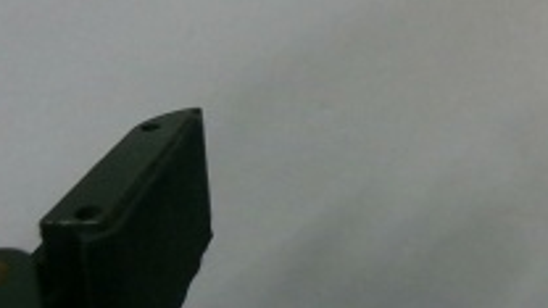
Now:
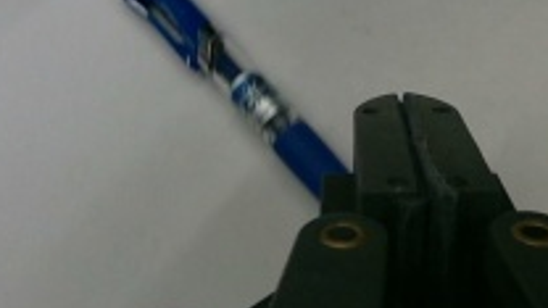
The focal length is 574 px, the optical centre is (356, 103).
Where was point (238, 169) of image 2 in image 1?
out of view
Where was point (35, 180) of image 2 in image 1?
out of view
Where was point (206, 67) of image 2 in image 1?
out of view
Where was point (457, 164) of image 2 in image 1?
on the gripper
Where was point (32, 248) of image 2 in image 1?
out of view
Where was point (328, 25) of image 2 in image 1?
out of view
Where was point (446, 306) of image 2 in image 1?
on the gripper
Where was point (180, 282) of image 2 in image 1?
out of view
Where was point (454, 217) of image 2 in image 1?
on the gripper
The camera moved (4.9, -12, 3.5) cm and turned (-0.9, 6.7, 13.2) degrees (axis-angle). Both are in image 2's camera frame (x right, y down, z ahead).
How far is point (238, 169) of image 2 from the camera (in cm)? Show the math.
In image 1: out of view, so can't triangulate
Estimated depth ≈ 15.6 cm
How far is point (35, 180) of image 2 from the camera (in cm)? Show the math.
In image 1: out of view, so can't triangulate
Estimated depth ≈ 16.1 cm
